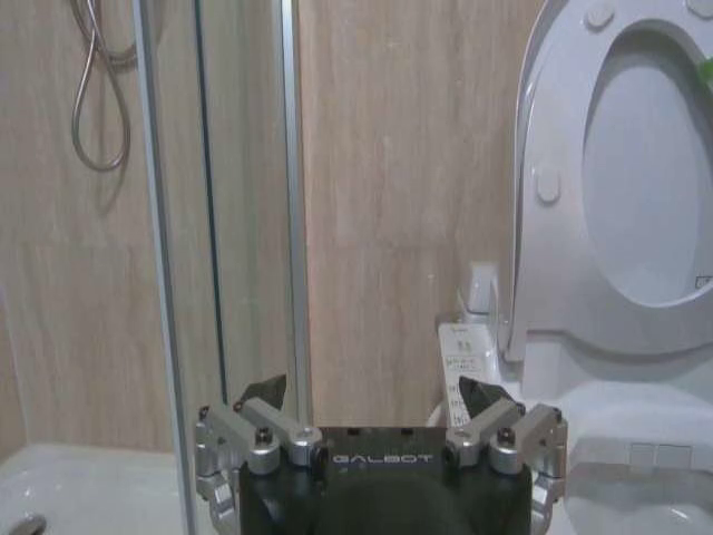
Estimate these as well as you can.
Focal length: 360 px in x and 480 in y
Operator: What is the distance between the camera and the spot at [648, 176]? Say it as you would aloud.
Robot: fifty-five centimetres
Operator: Depth-wise, which is further back, the spot at [20, 303] or the spot at [534, 171]?
Robot: the spot at [20, 303]
Operator: Let me know how far beyond the spot at [637, 398] the spot at [489, 211] sits along the viewing direction. Say it as you would aloud.
Robot: thirty-six centimetres
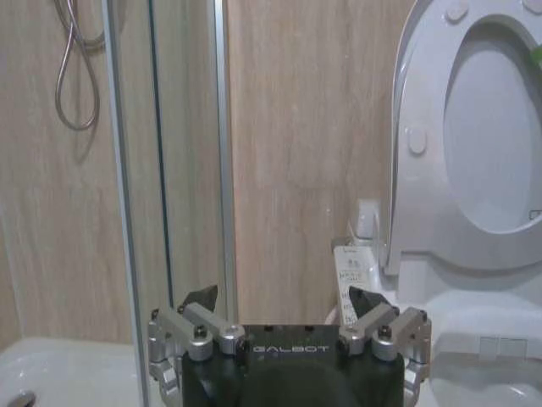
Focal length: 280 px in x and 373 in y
Operator: What is the distance between the camera and the spot at [225, 152]? Say it as you would aloud.
Robot: eighty-one centimetres
Operator: Depth-wise, which is further back, the spot at [527, 256] or the spot at [82, 196]?
Robot: the spot at [82, 196]
Operator: Let me know how far beyond the spot at [392, 231] the spot at [306, 296] sits along the viewing direction. Say it as you would aloud.
Robot: forty-three centimetres
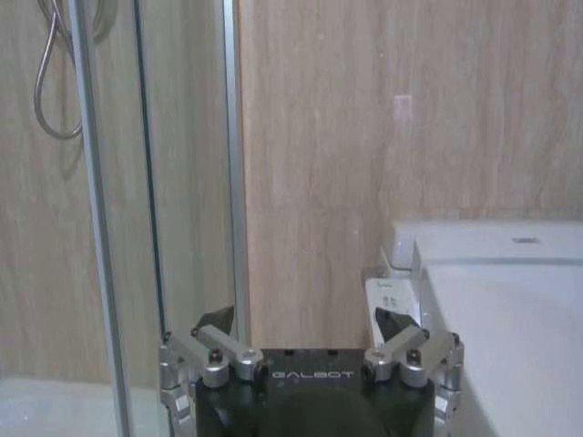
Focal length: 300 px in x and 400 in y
Operator: What is the distance between the camera and the spot at [219, 98]? Say it as you would aloud.
Robot: seventy-six centimetres
Operator: Depth-wise, which is further back, the spot at [46, 55] or the spot at [194, 53]?
Robot: the spot at [46, 55]
